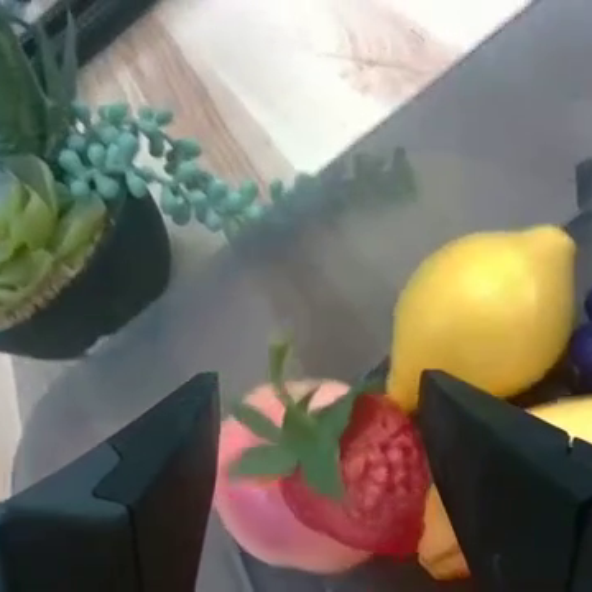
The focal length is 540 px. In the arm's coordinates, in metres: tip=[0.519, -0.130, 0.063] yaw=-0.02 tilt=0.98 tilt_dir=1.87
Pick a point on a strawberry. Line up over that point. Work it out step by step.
Strawberry: at (342, 454)
Going straight down, the gripper lands at: (361, 426)
Gap right in the picture ≈ -0.005 m
Gap up in the picture ≈ -0.006 m
Picture right, in the arm's axes = (cos(yaw), sin(yaw)) = (cos(-0.02), sin(-0.02)) = (1.000, -0.020)
Picture up, in the arm's axes = (-sin(yaw), cos(yaw)) = (0.020, 1.000)
Move = gap right * picture right + gap up * picture up = -0.005 * (1.000, -0.020) + (-0.006) * (0.020, 1.000) = (-0.005, -0.006) m
Goal = tip + move = (0.519, -0.130) + (-0.005, -0.006) = (0.514, -0.136) m
Distance to move = sqrt((-0.005)^2 + (-0.006)^2) = 0.008 m
Lined up to begin with (within 0.02 m)? 0.008 < 0.02, so yes
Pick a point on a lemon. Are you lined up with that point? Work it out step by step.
Lemon: at (485, 306)
Going straight down, the gripper lands at: (361, 426)
Gap right in the picture ≈ 0.033 m
Gap up in the picture ≈ 0.027 m
Picture right, in the arm's axes = (cos(yaw), sin(yaw)) = (cos(-0.02), sin(-0.02)) = (1.000, -0.020)
Picture up, in the arm's axes = (-sin(yaw), cos(yaw)) = (0.020, 1.000)
Move = gap right * picture right + gap up * picture up = 0.033 * (1.000, -0.020) + 0.027 * (0.020, 1.000) = (0.034, 0.026) m
Goal = tip + move = (0.519, -0.130) + (0.034, 0.026) = (0.553, -0.104) m
Distance to move = sqrt(0.034^2 + 0.026^2) = 0.043 m
Lined up (within 0.02 m)? 0.043 >= 0.02, so no
